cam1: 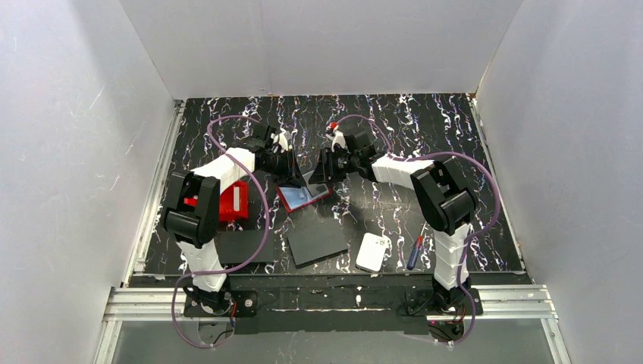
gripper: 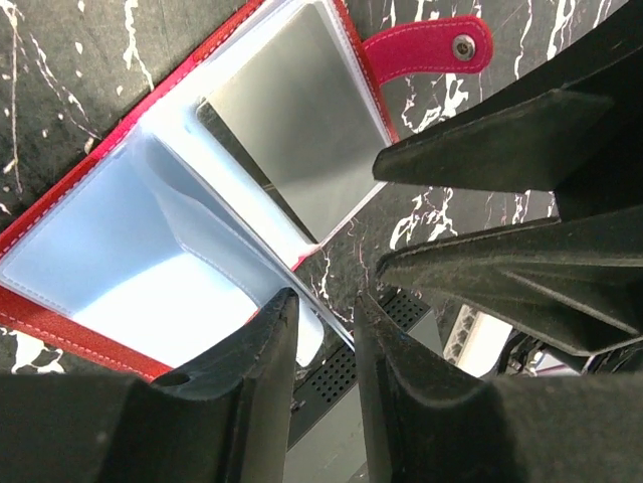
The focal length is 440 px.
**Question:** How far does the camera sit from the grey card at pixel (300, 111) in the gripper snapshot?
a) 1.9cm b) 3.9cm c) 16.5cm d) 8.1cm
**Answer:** c

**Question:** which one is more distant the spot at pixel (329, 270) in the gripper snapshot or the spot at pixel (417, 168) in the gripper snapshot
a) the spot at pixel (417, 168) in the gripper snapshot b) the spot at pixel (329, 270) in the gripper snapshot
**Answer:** b

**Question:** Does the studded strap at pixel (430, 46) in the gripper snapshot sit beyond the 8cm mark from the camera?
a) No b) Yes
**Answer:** b

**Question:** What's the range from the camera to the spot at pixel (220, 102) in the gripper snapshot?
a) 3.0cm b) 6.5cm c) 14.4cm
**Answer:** c

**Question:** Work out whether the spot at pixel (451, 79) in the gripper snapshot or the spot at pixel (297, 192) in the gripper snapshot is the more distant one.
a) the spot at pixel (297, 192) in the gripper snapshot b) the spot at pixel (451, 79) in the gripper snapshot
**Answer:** b

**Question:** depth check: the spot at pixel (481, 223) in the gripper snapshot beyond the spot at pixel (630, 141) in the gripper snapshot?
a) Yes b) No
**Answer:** a

